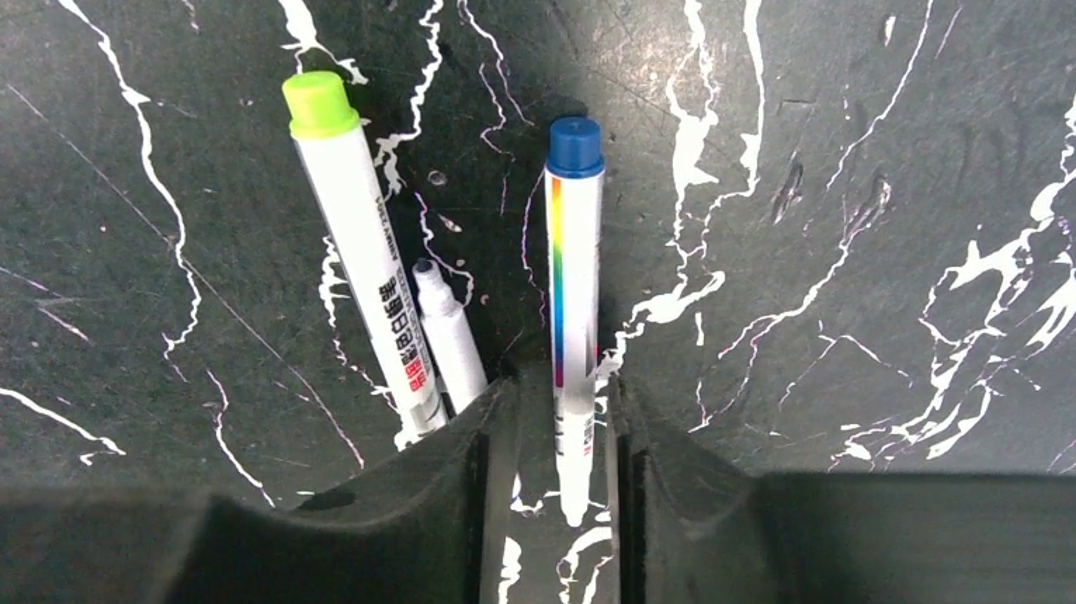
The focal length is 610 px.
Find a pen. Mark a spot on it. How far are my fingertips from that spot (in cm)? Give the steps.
Where the fingertips would meet: at (562, 388), depth ≈ 14.9 cm
Pen: at (325, 125), depth ≈ 9.5 cm
Ahead = object depth - fingertip depth = 9.5 - 14.9 = -5.4 cm
Right of the fingertips ≈ -3.4 cm
Down from the fingertips ≈ -4.7 cm
Total distance = sqrt(ahead^2 + right^2 + down^2) = sqrt((-5.4)^2 + (-3.4)^2 + (-4.7)^2) = 7.9 cm
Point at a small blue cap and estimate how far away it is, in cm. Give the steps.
Position in the image: (572, 158)
Edge pixels: (575, 117), (575, 177)
Span in the image = 177 - 117 = 60 px
Physical span ≈ 1.1 cm
Depth = focal length * physical span / span in the image = 610 * 1.1 / 60 = 11.2 cm
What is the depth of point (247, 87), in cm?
9.7
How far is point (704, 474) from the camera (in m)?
0.09
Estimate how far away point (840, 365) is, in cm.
17.0
